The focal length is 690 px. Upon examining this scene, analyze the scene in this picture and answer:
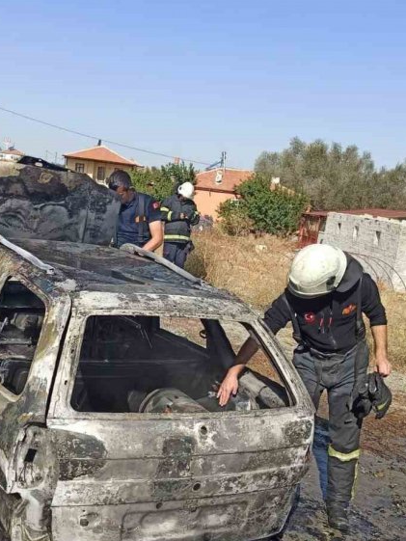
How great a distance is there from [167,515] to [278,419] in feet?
2.30

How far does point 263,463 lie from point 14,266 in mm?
1594

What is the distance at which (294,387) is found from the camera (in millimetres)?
3488

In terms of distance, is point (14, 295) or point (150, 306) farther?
point (14, 295)

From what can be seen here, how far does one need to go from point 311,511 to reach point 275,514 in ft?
4.11

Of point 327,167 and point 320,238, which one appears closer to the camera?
point 320,238

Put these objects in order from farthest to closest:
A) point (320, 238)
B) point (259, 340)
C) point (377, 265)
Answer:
point (320, 238) > point (377, 265) > point (259, 340)

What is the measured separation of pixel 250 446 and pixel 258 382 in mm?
824

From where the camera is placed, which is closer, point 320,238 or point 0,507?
point 0,507

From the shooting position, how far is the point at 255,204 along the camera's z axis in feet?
121

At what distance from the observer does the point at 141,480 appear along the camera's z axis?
109 inches

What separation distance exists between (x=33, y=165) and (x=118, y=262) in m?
3.19

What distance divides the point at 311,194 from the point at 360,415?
5273cm

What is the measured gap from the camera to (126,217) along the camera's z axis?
8075 mm

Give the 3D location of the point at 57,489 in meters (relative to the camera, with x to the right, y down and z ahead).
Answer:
(-0.58, 0.87, 2.64)

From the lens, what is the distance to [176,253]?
9659 mm

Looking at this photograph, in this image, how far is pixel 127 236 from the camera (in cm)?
812

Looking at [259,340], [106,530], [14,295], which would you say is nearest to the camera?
[106,530]

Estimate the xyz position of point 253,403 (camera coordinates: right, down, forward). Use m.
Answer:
(0.27, 0.72, 3.71)

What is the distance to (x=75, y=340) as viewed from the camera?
2939 mm

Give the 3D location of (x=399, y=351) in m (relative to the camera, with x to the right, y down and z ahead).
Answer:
(2.73, 1.14, 9.70)

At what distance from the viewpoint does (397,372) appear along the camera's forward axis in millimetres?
9123

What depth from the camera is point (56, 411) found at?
2.73 metres
